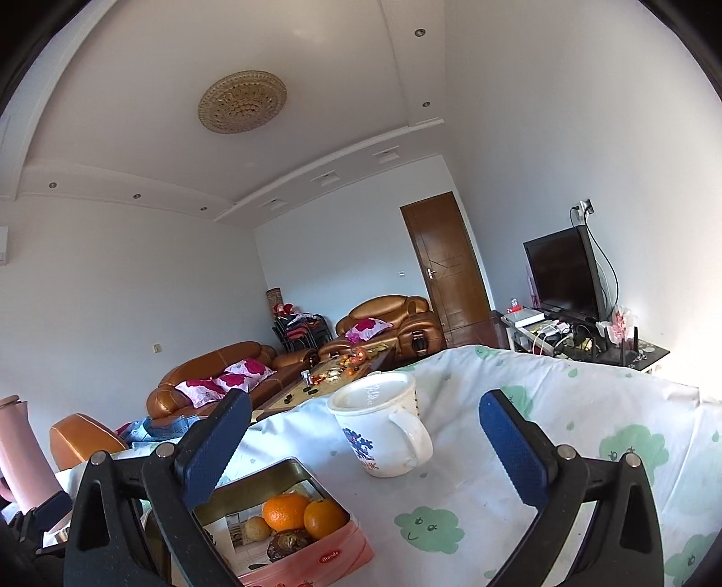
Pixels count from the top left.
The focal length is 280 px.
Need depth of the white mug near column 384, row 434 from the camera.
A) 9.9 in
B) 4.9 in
A) 9.9 in
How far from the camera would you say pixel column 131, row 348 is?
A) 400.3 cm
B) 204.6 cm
B) 204.6 cm
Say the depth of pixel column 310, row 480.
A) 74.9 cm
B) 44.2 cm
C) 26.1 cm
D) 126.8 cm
C) 26.1 cm
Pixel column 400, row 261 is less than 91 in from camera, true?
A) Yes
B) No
B) No
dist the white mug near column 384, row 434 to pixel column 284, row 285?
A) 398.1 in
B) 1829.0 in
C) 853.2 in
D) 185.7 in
D) 185.7 in
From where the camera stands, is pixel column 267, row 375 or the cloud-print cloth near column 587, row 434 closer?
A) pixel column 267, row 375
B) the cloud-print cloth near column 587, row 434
B) the cloud-print cloth near column 587, row 434
